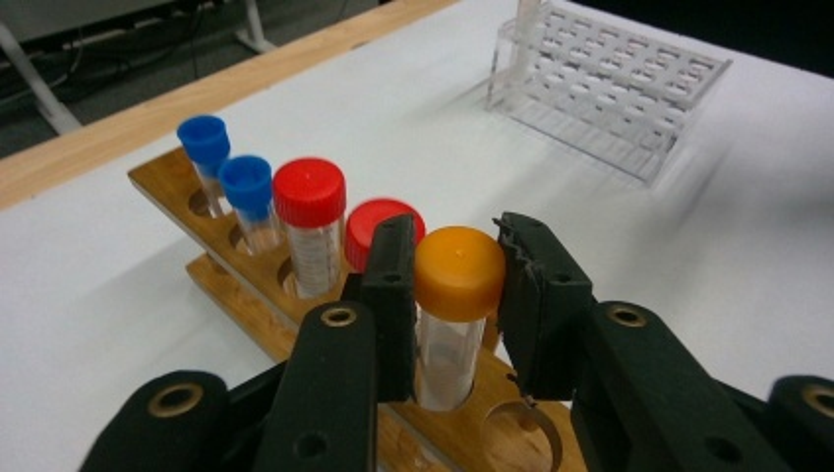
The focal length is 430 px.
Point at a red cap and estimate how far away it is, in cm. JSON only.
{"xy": [307, 181], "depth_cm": 12.2}
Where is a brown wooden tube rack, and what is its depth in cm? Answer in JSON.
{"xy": [449, 437], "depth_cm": 12.0}
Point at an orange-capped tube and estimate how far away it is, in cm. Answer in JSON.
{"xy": [459, 256], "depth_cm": 8.5}
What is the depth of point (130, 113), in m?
0.40
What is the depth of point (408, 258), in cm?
8.2
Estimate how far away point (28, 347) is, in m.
0.23
